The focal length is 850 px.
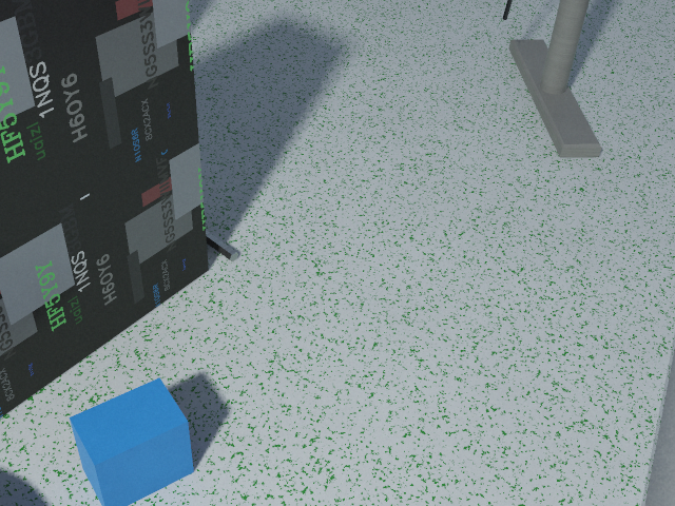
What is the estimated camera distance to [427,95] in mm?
680

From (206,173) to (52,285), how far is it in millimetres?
194

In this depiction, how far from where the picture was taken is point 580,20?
62.7 cm

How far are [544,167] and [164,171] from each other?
0.30 metres

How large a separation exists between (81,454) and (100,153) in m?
0.14

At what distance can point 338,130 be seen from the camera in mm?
637

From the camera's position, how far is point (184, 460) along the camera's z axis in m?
0.40

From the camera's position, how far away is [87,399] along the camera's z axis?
443 millimetres

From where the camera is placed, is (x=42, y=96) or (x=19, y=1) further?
(x=42, y=96)

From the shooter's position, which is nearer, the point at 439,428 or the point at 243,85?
the point at 439,428

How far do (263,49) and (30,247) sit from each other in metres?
0.38

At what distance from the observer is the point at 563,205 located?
22.97 inches

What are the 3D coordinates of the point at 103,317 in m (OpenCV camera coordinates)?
(-0.126, 0.035, 0.459)

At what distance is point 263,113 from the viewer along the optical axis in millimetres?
649

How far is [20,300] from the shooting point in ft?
1.33

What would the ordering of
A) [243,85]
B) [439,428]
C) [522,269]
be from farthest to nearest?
[243,85]
[522,269]
[439,428]

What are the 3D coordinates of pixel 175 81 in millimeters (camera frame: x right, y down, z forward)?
(-79, -84, 418)
